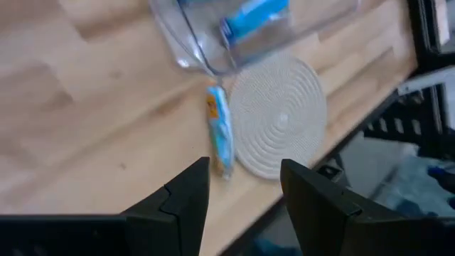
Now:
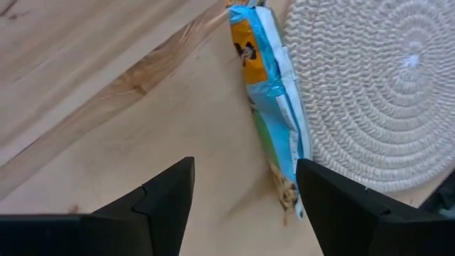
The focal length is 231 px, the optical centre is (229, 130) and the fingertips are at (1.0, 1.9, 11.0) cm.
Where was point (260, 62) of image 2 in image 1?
[216, 111]
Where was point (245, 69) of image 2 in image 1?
[210, 113]
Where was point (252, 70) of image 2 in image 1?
[213, 113]
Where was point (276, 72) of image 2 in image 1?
[223, 116]
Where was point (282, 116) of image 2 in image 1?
[223, 134]
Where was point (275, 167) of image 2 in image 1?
[217, 155]
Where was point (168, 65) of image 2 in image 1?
[177, 105]
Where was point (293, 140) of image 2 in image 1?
[226, 145]
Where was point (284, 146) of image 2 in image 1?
[222, 146]
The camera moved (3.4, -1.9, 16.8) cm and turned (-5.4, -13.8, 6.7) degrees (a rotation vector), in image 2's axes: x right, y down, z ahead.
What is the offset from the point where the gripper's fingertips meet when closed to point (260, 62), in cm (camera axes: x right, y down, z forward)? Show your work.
Match in image 1: (216, 111)
Lens distortion: small
Corrected for the turn = (216, 111) rotated by (5.4, 13.8, -6.7) degrees = (269, 87)
Shift in y = 87 - 62 = 25 px
Pixels from centre = 87 - 130 = -43 px
Depth = (focal length * move down - pixels from centre * move ahead) / shift = (231 * (-1.9) - (-43) * 16.8) / 25 = (-438.9 - (-722.4)) / 25 = 283.5 / 25 = 11.3 cm
Right of the camera = (x - centre x) * depth / focal length = (260 - 229) * 11.3 / 231 = 1.5 cm
Down from the camera = (y - centre y) * depth / focal length = (62 - 130) * 11.3 / 231 = -3.3 cm
From the fingertips = (right, down, depth) - fingertips = (1.5, -3.3, 11.3) - (1.0, 1.9, 11.0) = (0.5, -5.2, 0.3) cm
Is that point where the fingertips would close? no
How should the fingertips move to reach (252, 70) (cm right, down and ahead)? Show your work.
Match in image 1: (213, 113)
Lens distortion: small
Corrected for the turn = (213, 113) rotated by (5.4, 13.8, -6.7) degrees = (266, 89)
Shift in y = 89 - 70 = 19 px
Pixels from centre = 89 - 130 = -41 px
Depth = (focal length * move down - pixels from centre * move ahead) / shift = (231 * (-1.9) - (-41) * 16.8) / 19 = (-438.9 - (-688.8)) / 19 = 249.9 / 19 = 13.2 cm
Right of the camera = (x - centre x) * depth / focal length = (252 - 229) * 13.2 / 231 = 1.3 cm
Down from the camera = (y - centre y) * depth / focal length = (70 - 130) * 13.2 / 231 = -3.4 cm
From the fingertips = (right, down, depth) - fingertips = (1.3, -3.4, 13.2) - (1.0, 1.9, 11.0) = (0.3, -5.3, 2.2) cm
Is that point where the fingertips would close? no
